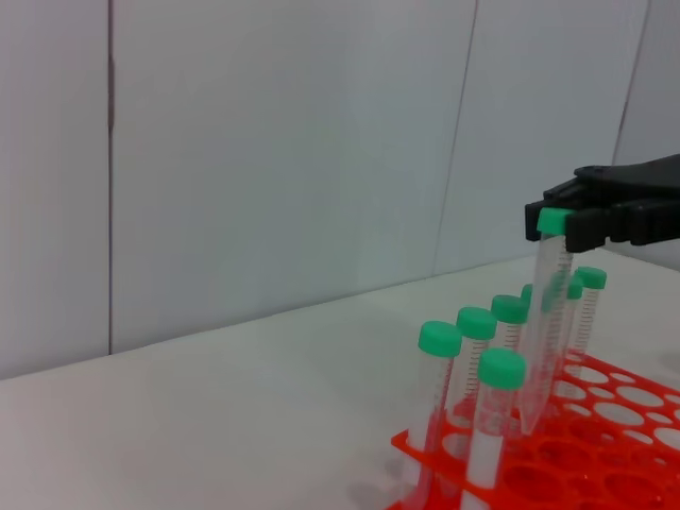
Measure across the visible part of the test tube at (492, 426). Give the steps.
Physical size ≈ 7.0 cm
Edges: (482, 488), (505, 350)
Apparent size = √((505 − 482)² + (488 − 350)²) = 140 px
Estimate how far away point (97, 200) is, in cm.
47.3
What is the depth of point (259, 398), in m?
0.469
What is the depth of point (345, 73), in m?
0.582
